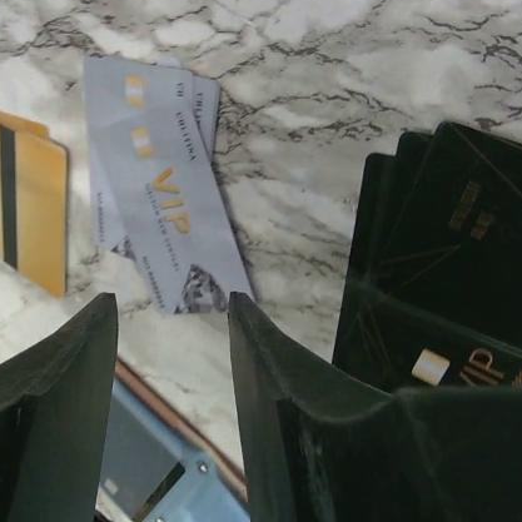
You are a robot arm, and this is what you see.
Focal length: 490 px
If you removed whichever of the gold card at pixel (x=24, y=164) or the black card at pixel (x=486, y=252) is further right in the image, which would remain?
The gold card
Scanning the photo bottom row first and moving up, which gets encountered later, the black card at pixel (x=486, y=252) or the gold card at pixel (x=24, y=164)?
The gold card
For the shortest reach from an image edge to the gold card at pixel (x=24, y=164), should the arm enter from the left or right edge?
Left
Were both items moved onto the same ray from the camera without changing their distances, which would be the occluded one, the gold card at pixel (x=24, y=164) or the black card at pixel (x=486, y=252)?
The gold card
Would the right arm have the shorter reach to the black card at pixel (x=486, y=252), if arms stood at the photo's left and right edges?
Yes
Would a camera move just long enough to touch the gold card at pixel (x=24, y=164) be too short to touch the black card at pixel (x=486, y=252)?
No
